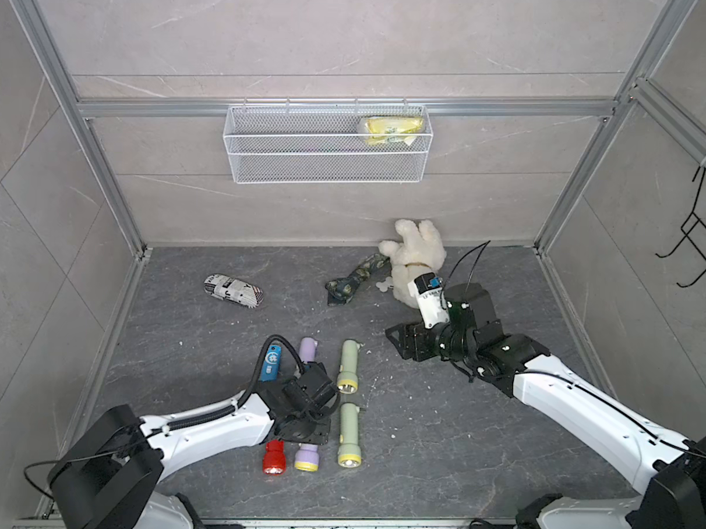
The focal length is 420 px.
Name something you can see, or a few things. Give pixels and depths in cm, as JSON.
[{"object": "yellow packet in basket", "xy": [384, 129], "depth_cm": 86.3}, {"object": "white wire mesh basket", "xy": [357, 145], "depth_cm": 91.3}]
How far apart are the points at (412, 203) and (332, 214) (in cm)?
22.2
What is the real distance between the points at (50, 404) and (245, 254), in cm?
58.6
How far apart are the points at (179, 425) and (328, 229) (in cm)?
80.5
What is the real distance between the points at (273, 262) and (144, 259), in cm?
37.8
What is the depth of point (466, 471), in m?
0.84
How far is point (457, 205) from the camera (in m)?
1.16
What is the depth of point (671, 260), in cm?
83.3
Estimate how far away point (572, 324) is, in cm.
111.4
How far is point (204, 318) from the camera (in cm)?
107.8
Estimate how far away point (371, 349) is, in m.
1.01
